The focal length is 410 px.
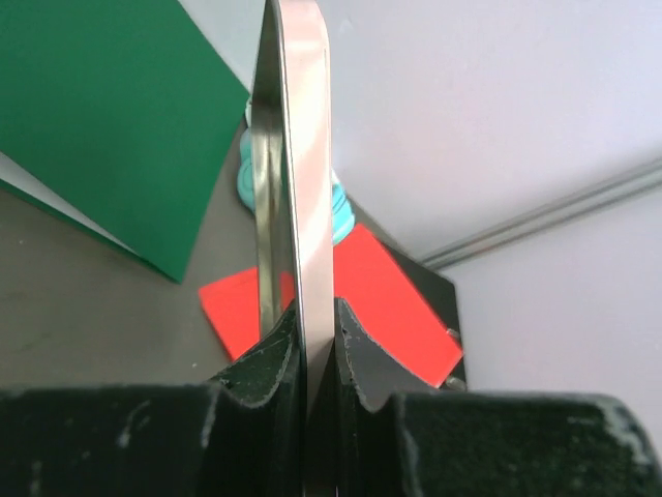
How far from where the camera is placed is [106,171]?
32.7cm

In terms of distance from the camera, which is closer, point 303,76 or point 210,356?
point 303,76

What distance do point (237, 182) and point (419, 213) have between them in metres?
0.344

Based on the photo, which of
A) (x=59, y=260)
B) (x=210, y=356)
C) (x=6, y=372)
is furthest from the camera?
(x=210, y=356)

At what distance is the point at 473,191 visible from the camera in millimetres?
650

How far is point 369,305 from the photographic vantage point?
540 millimetres

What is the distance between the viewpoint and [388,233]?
747 mm

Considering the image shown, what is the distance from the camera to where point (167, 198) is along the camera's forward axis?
38.2cm

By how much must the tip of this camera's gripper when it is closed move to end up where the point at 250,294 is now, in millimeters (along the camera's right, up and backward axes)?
(-82, -25, -284)

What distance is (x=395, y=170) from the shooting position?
635 mm

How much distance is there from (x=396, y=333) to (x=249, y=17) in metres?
0.437

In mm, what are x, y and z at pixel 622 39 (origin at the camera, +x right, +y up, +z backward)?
(332, 241, -457)

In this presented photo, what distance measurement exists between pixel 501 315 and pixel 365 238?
0.819ft

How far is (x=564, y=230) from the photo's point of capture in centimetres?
64.0

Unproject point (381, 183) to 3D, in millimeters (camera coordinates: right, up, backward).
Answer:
(82, 110, -660)

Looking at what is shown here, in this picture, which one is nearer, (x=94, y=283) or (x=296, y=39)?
(x=296, y=39)

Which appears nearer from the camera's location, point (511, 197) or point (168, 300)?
point (168, 300)

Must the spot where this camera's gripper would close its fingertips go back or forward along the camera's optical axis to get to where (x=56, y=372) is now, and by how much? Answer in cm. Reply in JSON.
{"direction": "forward", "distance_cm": 12.8}

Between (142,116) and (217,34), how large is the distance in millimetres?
197

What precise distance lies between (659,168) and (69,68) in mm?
709

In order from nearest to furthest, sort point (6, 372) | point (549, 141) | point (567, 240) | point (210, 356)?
point (6, 372) → point (210, 356) → point (549, 141) → point (567, 240)

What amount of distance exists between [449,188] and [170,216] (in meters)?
0.442

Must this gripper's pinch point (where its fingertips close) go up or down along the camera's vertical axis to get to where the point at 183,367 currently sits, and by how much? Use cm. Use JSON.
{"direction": "down", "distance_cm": 8.0}

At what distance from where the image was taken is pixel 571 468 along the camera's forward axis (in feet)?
0.099

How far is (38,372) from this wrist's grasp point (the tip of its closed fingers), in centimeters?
23.5

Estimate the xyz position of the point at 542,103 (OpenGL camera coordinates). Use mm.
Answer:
(277, 194, -525)

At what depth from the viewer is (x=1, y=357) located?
0.845 feet
